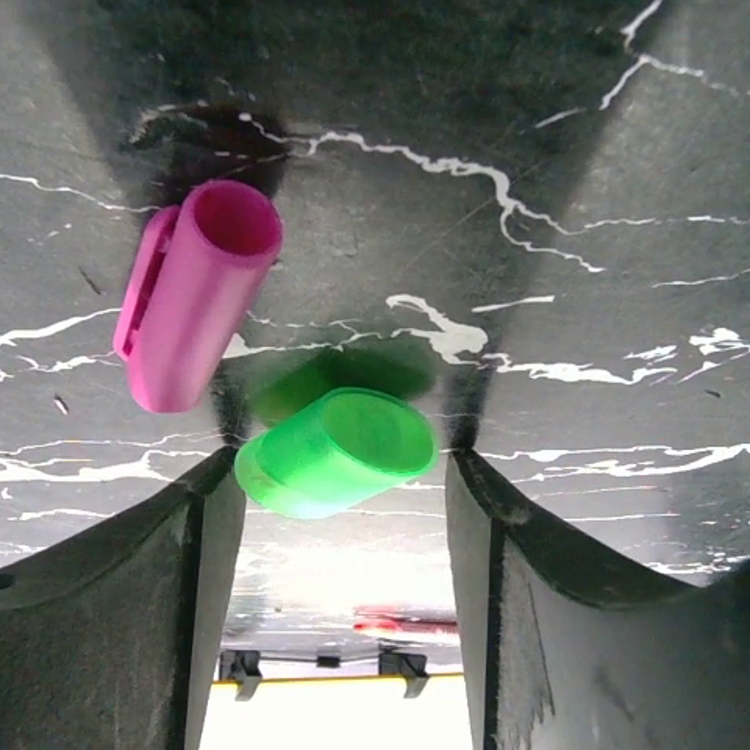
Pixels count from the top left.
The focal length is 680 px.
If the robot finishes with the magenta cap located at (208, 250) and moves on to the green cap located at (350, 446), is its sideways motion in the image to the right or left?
right
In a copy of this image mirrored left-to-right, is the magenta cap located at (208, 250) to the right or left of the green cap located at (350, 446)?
right
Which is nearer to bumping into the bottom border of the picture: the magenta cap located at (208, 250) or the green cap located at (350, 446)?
the green cap
